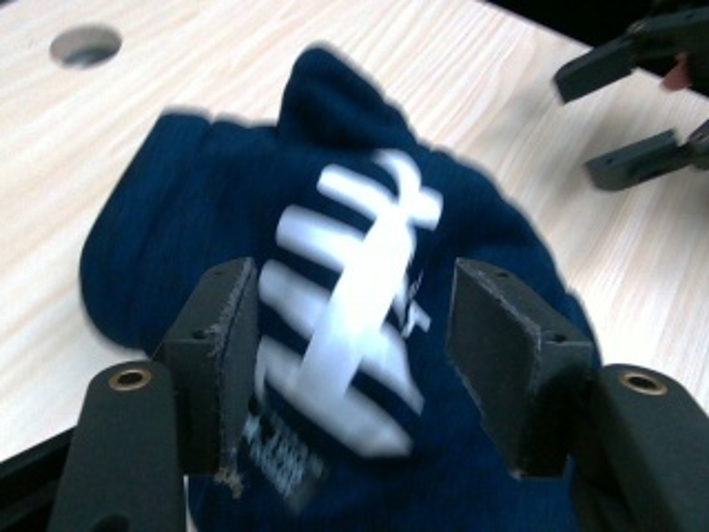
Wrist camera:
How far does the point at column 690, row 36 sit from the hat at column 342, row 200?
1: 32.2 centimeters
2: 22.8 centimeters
2

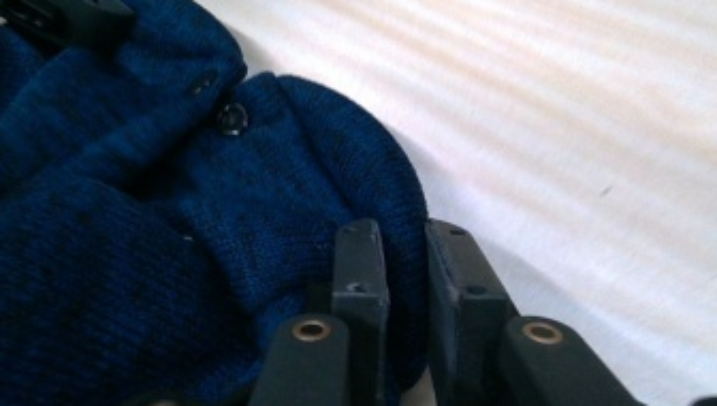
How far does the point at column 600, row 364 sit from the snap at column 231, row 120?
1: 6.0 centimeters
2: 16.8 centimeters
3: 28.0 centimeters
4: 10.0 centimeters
4

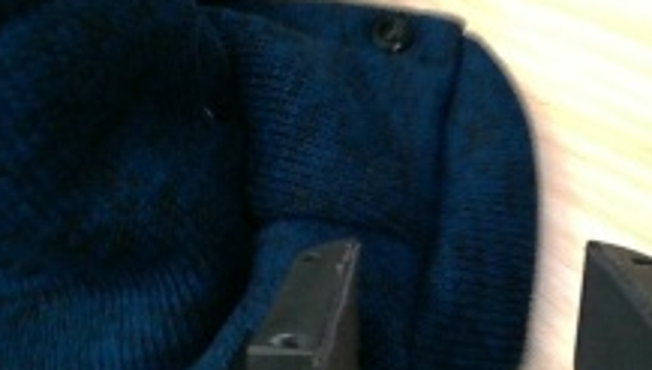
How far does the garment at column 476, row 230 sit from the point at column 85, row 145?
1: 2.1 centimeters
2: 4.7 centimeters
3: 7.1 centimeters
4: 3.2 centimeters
3

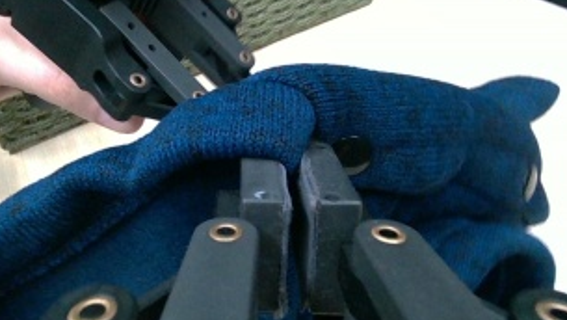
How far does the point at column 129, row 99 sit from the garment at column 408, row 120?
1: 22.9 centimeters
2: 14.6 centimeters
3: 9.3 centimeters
3

